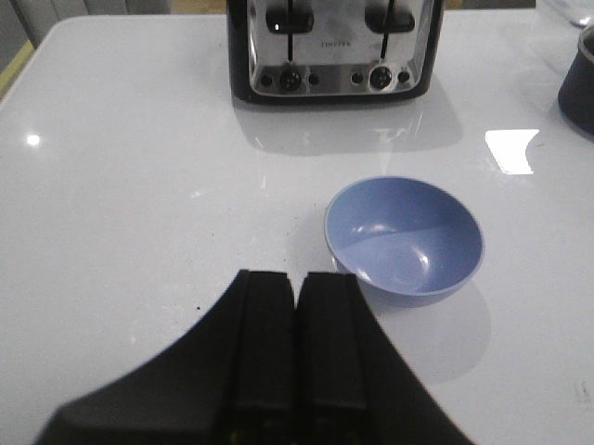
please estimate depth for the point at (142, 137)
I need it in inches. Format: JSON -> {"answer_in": 22.1}
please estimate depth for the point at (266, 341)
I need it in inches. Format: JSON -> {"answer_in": 3.4}
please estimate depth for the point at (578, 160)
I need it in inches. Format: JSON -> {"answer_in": 21.2}
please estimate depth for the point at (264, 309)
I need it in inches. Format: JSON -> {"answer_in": 3.9}
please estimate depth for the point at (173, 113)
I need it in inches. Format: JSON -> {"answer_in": 23.5}
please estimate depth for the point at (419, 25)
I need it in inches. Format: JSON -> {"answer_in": 21.3}
